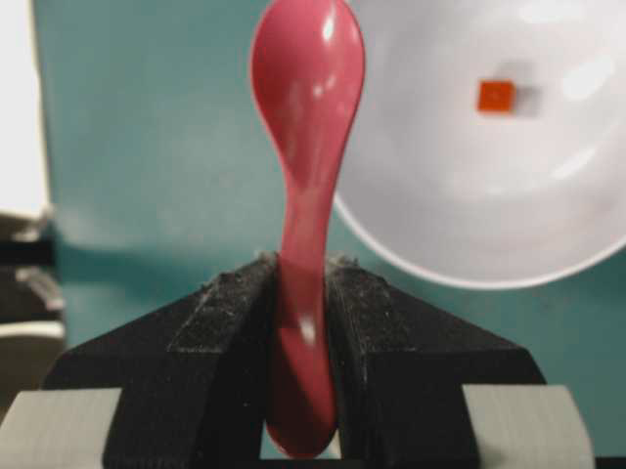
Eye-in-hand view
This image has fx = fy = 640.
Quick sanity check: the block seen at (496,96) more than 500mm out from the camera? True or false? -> false
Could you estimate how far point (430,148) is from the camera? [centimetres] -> 30.4cm
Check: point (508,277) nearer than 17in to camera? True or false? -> true
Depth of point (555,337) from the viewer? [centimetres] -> 29.1cm
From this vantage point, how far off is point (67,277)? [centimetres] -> 45.9cm
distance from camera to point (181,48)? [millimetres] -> 410mm
